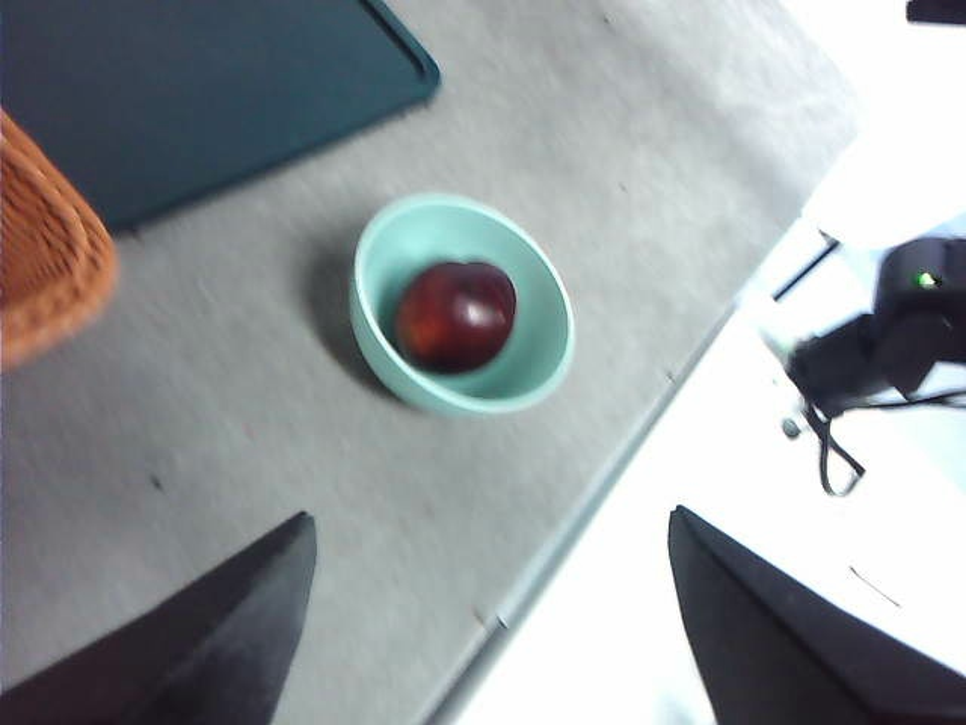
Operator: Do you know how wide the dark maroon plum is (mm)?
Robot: 61 mm.
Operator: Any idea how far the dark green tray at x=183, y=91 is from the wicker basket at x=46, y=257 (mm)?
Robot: 156 mm.
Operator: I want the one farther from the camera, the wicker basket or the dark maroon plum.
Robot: The dark maroon plum.
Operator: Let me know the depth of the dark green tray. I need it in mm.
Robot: 369 mm.
